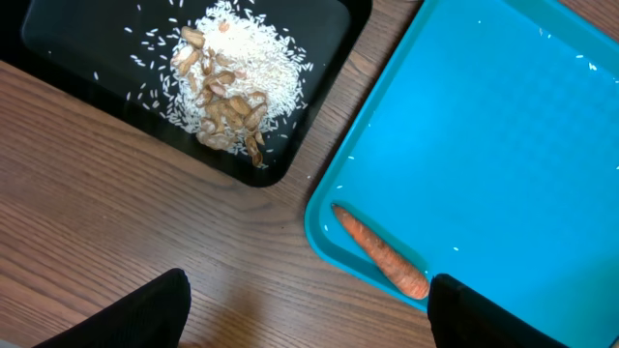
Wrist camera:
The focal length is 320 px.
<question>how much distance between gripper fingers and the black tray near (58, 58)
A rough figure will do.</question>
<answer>Approximately 31 cm.</answer>
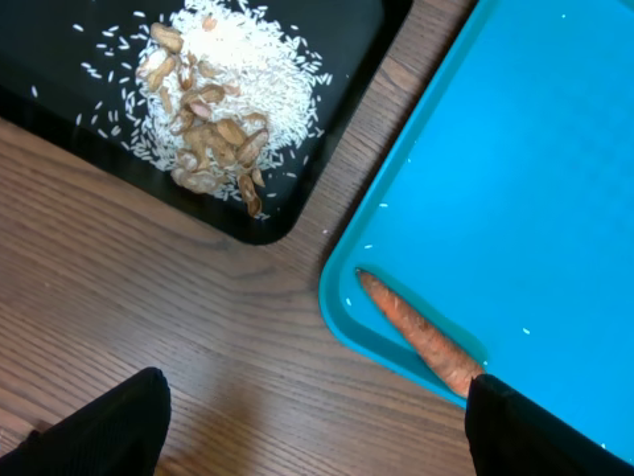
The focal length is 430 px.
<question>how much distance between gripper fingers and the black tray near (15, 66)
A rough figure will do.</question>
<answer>Approximately 30 cm.</answer>
